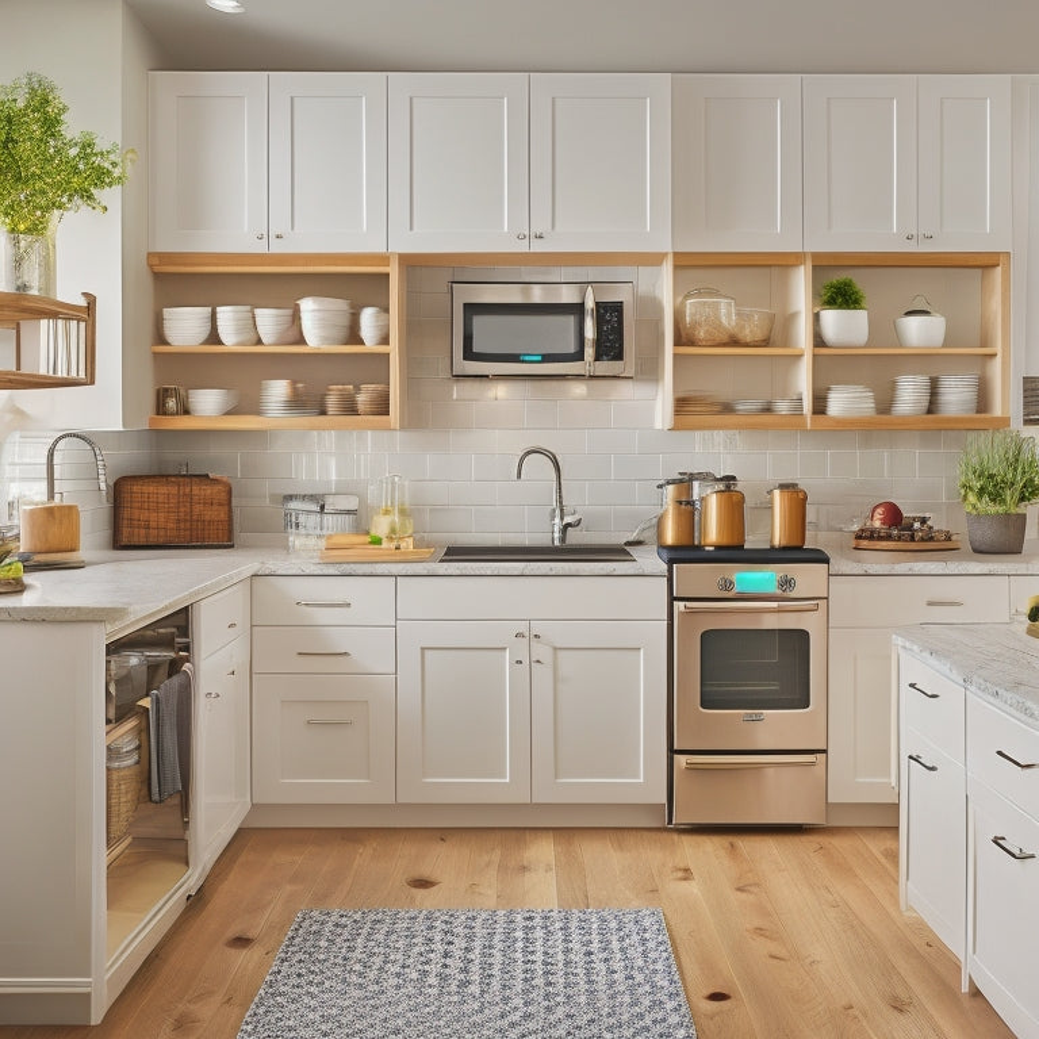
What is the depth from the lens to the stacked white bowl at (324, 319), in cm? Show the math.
Opposite edges: (298, 314), (352, 314)
Real span across the line of sight ≈ 20.2 cm
Span in pixels = 352 − 298 = 54 px
Focal length ≈ 1090 px
Distance = focal length × real span ÷ span in pixels = 1090 × 20.2 ÷ 54 = 407.7 cm
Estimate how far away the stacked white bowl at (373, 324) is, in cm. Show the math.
Opposite edges: (373, 306), (373, 347)
Real span across the line of sight ≈ 15.1 cm
Span in pixels = 347 − 306 = 41 px
Distance = focal length × real span ÷ span in pixels = 1090 × 15.1 ÷ 41 = 401.4 cm
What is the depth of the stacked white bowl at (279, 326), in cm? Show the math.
Opposite edges: (255, 326), (298, 326)
Real span across the line of sight ≈ 15.9 cm
Span in pixels = 298 − 255 = 43 px
Distance = focal length × real span ÷ span in pixels = 1090 × 15.9 ÷ 43 = 403.0 cm
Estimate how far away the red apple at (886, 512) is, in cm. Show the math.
Opposite edges: (868, 517), (903, 517)
Real span across the line of sight ≈ 13.1 cm
Span in pixels = 903 − 868 = 35 px
Distance = focal length × real span ÷ span in pixels = 1090 × 13.1 ÷ 35 = 408.0 cm
